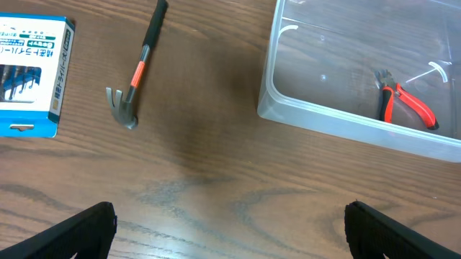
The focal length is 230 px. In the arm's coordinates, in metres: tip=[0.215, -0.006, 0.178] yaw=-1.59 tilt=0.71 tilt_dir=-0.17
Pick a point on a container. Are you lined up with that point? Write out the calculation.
Container: pixel (341, 39)
Spot straight below the gripper: (209, 196)
Offset right in the image ≈ 0.192 m
Offset up in the image ≈ 0.232 m
Image right, in the arm's axes = (cos(yaw), sin(yaw)) = (cos(-1.59), sin(-1.59)) = (-0.019, -1.000)
Image up, in the arm's axes = (-sin(yaw), cos(yaw)) = (1.000, -0.019)
Move = offset right · image right + offset up · image up = 0.192 · (-0.019, -1.000) + 0.232 · (1.000, -0.019) = (0.228, -0.196) m
Goal = tip + move = (0.215, -0.006) + (0.228, -0.196) = (0.443, -0.202) m
Length of the move = √(0.228² + (-0.196)²) = 0.301 m
Lined up (within 0.02 m)? 0.301 ≥ 0.02, so no
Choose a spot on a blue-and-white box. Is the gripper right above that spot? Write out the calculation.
Blue-and-white box: pixel (36, 35)
Spot straight below the gripper: (209, 196)
Offset right in the image ≈ -0.215 m
Offset up in the image ≈ 0.185 m
Image right, in the arm's axes = (cos(yaw), sin(yaw)) = (cos(-1.59), sin(-1.59)) = (-0.019, -1.000)
Image up, in the arm's axes = (-sin(yaw), cos(yaw)) = (1.000, -0.019)
Move = offset right · image right + offset up · image up = -0.215 · (-0.019, -1.000) + 0.185 · (1.000, -0.019) = (0.189, 0.211) m
Goal = tip + move = (0.215, -0.006) + (0.189, 0.211) = (0.404, 0.205) m
Length of the move = √(0.189² + 0.211²) = 0.283 m
Lined up (within 0.02 m)? 0.283 ≥ 0.02, so no
